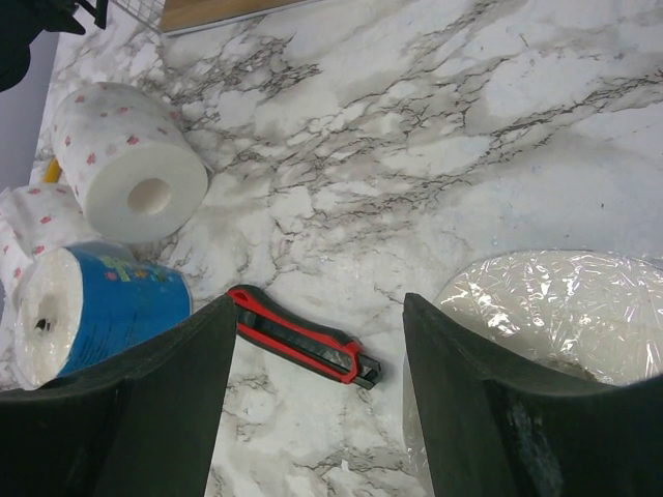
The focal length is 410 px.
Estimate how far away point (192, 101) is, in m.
0.438
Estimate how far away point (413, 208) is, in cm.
28.2
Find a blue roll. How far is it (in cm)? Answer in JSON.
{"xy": [97, 311], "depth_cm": 30.9}
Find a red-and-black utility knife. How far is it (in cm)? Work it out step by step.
Pixel: (299, 337)
Edge pixels: (290, 362), (310, 322)
Apparent size = √((310 − 290)² + (362 − 322)²) = 45 px
Actual size ≈ 3.2 cm
Depth = focal length × actual size / apparent size = 410 × 3.2 / 45 = 29.2 cm
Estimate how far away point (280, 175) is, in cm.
35.3
